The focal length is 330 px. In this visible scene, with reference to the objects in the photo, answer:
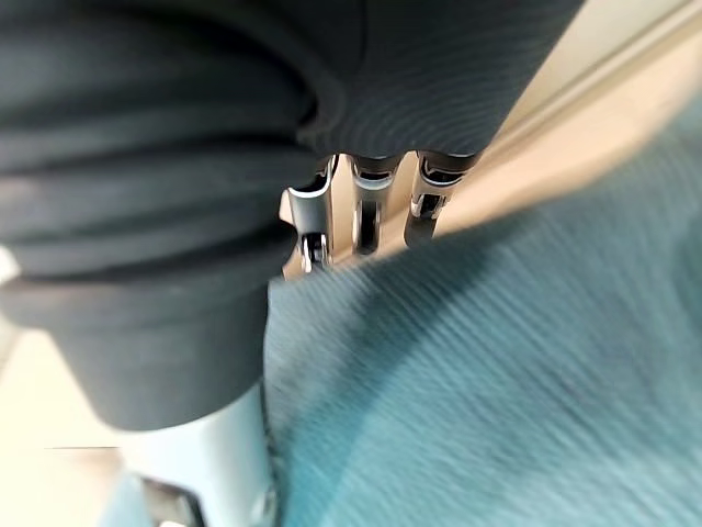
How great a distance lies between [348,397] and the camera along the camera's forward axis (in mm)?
89

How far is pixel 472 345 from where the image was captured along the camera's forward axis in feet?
0.285

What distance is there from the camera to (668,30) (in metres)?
0.112

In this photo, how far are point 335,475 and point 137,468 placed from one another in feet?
0.142

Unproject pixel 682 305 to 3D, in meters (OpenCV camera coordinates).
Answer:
(0.077, 0.007, 0.074)

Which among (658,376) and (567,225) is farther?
(567,225)

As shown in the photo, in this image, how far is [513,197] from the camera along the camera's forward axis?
0.162m

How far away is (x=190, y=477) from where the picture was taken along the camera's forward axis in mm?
71

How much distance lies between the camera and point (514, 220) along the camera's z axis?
0.105 m

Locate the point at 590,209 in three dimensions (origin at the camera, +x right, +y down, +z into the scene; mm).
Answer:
(73, -20, 97)

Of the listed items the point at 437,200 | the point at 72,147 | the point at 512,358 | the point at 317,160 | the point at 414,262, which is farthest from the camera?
the point at 437,200

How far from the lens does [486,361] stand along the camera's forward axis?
83 mm

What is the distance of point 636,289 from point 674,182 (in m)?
0.039

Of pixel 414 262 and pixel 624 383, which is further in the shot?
pixel 414 262

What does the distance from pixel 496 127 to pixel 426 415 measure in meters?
0.069

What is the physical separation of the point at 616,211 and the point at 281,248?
3.74 inches

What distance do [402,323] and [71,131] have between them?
0.276 feet

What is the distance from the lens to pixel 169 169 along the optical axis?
0.044 metres

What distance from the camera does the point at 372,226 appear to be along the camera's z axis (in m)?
0.164

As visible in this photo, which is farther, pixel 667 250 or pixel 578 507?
pixel 667 250

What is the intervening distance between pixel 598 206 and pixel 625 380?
5.2cm

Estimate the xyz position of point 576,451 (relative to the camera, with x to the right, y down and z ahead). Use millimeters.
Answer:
(45, 34, 64)

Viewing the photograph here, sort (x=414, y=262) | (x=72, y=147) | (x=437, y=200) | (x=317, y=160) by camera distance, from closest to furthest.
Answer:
(x=72, y=147)
(x=317, y=160)
(x=414, y=262)
(x=437, y=200)
